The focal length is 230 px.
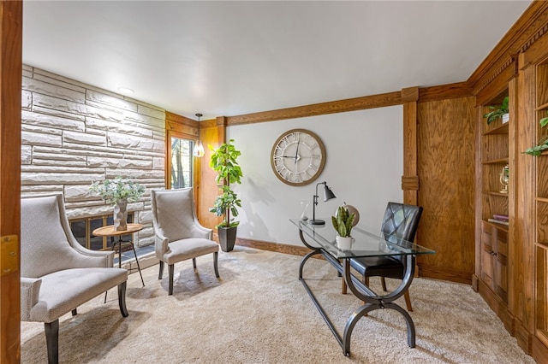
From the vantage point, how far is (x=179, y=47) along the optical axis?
200 centimetres

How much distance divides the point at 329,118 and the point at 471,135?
5.65 ft

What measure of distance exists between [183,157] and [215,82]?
1.98 m

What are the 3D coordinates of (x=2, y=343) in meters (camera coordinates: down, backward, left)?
(0.45, -0.64, 0.76)

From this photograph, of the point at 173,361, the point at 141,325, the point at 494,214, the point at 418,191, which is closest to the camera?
the point at 173,361

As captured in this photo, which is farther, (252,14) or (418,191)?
(418,191)

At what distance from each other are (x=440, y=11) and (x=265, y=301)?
2.76 metres

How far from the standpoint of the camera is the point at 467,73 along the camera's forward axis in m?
2.48

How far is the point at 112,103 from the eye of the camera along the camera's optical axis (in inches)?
119

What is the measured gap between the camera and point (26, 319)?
1412 millimetres

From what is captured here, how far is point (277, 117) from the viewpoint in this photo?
3785 mm

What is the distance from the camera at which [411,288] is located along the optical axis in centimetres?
255

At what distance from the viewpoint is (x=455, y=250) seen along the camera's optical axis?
2.76 meters

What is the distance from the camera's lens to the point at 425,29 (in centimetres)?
176

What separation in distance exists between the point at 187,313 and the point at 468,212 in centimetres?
327

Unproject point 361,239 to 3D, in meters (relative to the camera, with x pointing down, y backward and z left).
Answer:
(0.53, -2.11, -0.81)

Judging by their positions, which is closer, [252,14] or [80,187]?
[252,14]

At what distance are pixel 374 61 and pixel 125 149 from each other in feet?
10.8

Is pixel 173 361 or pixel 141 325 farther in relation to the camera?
pixel 141 325

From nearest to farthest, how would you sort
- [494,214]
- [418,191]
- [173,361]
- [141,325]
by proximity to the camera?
[173,361]
[141,325]
[494,214]
[418,191]

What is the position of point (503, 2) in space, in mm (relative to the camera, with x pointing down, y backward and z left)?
(-1172, -1491, -1497)

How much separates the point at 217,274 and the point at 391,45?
3.00 m

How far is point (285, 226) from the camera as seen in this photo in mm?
3750
